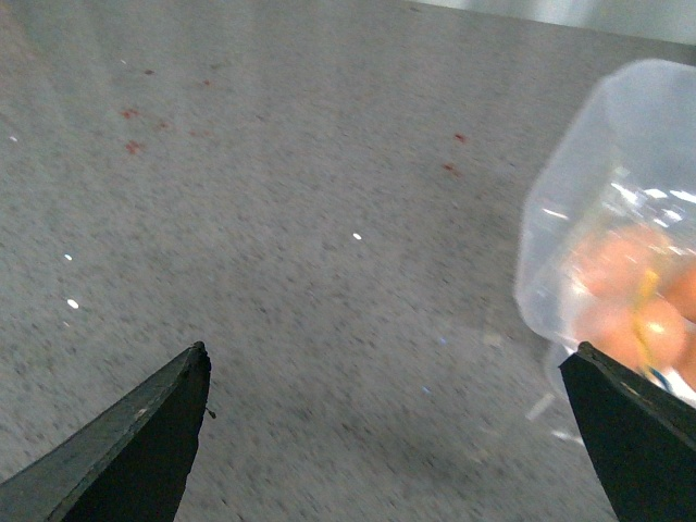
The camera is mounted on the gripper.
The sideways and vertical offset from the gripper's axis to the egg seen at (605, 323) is 10.6 cm right and 4.8 cm down.
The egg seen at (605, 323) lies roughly 13.9 cm from the fingertips.
